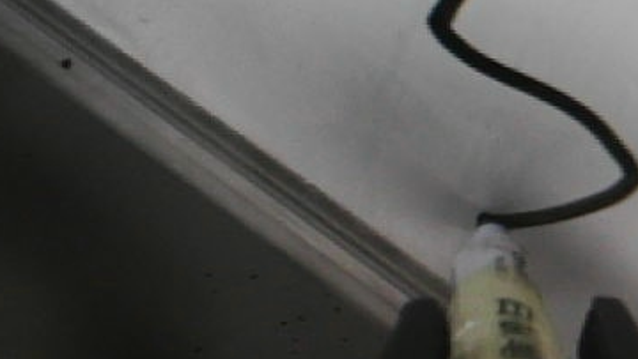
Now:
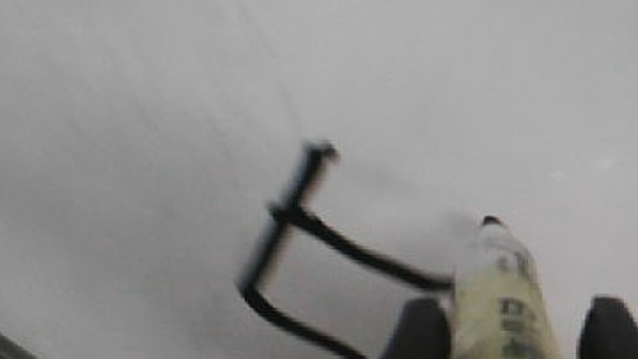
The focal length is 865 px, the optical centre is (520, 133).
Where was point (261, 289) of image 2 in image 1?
[453, 22]
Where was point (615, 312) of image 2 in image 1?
on the gripper
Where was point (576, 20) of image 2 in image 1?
out of view
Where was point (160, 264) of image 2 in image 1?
out of view
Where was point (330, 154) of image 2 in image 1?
out of view
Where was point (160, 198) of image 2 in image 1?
out of view
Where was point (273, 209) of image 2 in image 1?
out of view
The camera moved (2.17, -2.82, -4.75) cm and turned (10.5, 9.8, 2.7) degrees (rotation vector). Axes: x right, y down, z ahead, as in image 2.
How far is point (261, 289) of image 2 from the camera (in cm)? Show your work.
Match in image 1: (453, 22)
Lens distortion: small
Without the rotation = (453, 22) rotated by (-10.5, -9.8, -2.7) degrees = (300, 188)
Parallax in y = 188 - 289 = -101 px
Pixels from centre = 188 - 133 = 55 px
Depth = (focal length * move down - pixels from centre * move ahead) / parallax = (865 * (-2.82) - 55 * (-4.75)) / (-101) = (-2439.3 - (-261.25)) / (-101) = -2178.05 / (-101) = 21.6 cm
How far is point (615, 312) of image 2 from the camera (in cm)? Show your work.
Match in image 1: it moves with the camera, so can't triangulate
Estimated depth ≈ 11.0 cm
